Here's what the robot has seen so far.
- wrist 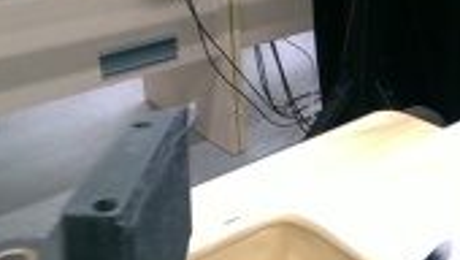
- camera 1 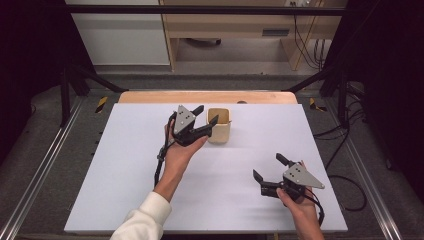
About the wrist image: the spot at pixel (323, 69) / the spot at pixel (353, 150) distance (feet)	3.3
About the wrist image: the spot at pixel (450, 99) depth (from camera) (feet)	5.0
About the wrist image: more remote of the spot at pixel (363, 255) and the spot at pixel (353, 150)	spot at pixel (353, 150)
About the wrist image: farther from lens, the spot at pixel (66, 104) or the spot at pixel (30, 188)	spot at pixel (66, 104)
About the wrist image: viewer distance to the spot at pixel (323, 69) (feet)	5.0
